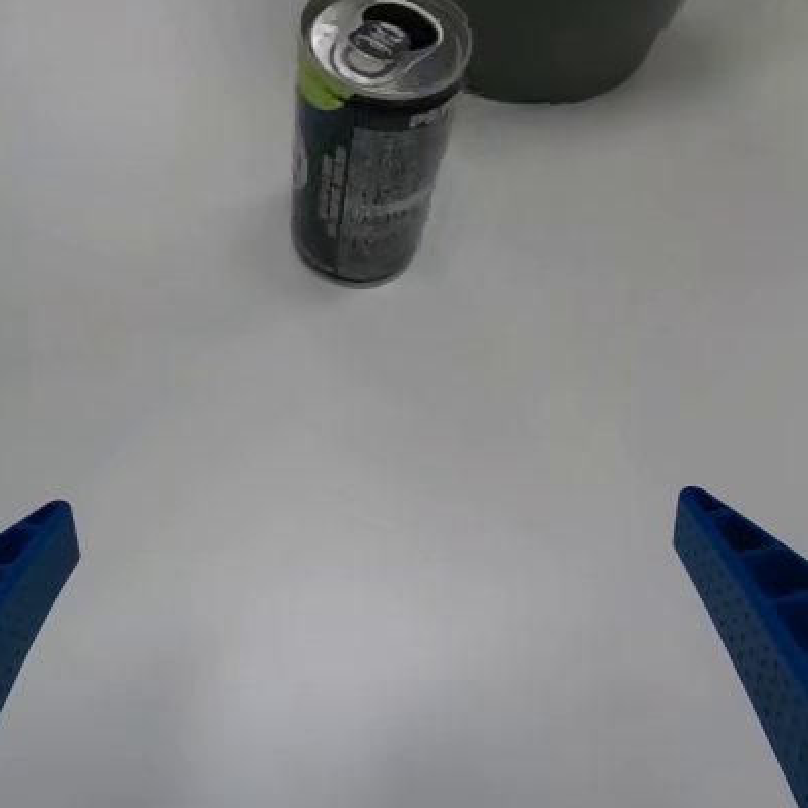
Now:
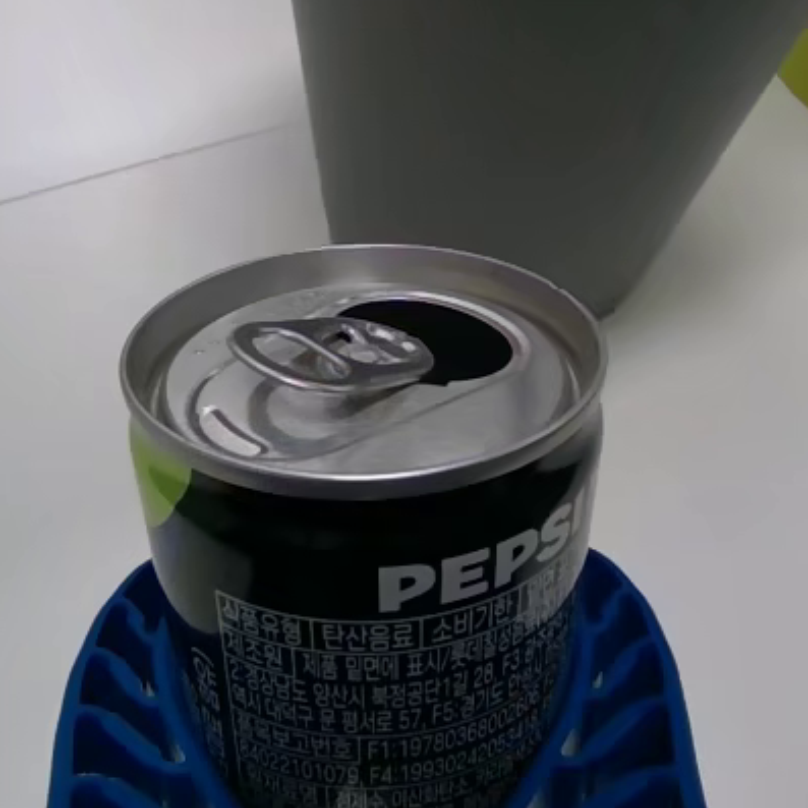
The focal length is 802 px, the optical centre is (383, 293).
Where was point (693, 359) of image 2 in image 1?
[679, 129]
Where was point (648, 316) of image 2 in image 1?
[643, 92]
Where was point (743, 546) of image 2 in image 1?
[706, 272]
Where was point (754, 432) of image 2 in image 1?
[726, 190]
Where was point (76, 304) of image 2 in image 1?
[122, 27]
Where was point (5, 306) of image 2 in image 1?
[55, 22]
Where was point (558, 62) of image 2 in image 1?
out of view
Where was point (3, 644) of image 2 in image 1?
[60, 283]
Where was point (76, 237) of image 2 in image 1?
out of view
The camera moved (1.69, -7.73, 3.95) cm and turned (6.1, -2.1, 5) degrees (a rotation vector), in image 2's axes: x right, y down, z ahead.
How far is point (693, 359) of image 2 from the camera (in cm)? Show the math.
In image 1: (679, 129)
Lens distortion: small
Without the rotation = (679, 129) rotated by (-6.1, 2.1, -5) degrees = (696, 188)
Disparity in y = 188 − 359 = -171 px
Pixels from centre = 188 − 293 = -105 px
Depth = (focal length × move down − pixels from centre × move ahead) ÷ disparity = (802 × (-7.73) − (-105) × 3.95) ÷ (-171) = (-6199.46 − (-414.75)) ÷ (-171) = -5784.71 ÷ (-171) = 33.8 cm
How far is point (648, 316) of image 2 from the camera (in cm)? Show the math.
In image 1: (643, 92)
Lens distortion: small
Without the rotation = (643, 92) rotated by (-6.1, 2.1, -5) degrees = (655, 156)
Disparity in y = 156 − 316 = -160 px
Pixels from centre = 156 − 293 = -137 px
Depth = (focal length × move down − pixels from centre × move ahead) ÷ disparity = (802 × (-7.73) − (-137) × 3.95) ÷ (-160) = (-6199.46 − (-541.15)) ÷ (-160) = -5658.31 ÷ (-160) = 35.4 cm
